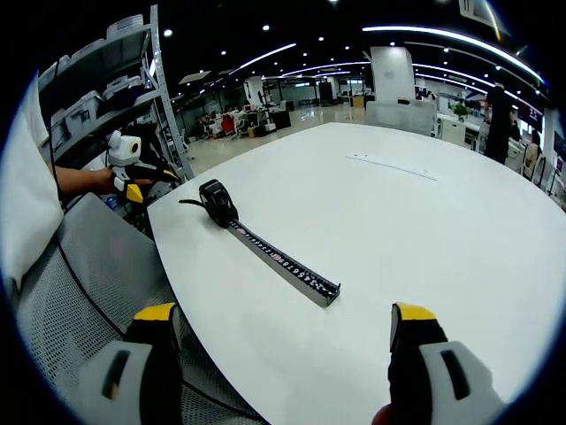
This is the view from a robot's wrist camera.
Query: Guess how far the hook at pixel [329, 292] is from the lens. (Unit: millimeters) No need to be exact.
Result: ~201 millimeters.
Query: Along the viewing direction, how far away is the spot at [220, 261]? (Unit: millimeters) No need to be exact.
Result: ~288 millimeters.
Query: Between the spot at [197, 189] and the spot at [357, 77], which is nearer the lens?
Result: The spot at [197, 189].
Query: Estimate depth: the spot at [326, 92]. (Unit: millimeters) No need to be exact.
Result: ~5461 millimeters.
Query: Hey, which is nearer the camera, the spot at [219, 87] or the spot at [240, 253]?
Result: The spot at [240, 253].
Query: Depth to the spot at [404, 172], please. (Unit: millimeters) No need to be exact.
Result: ~428 millimeters.
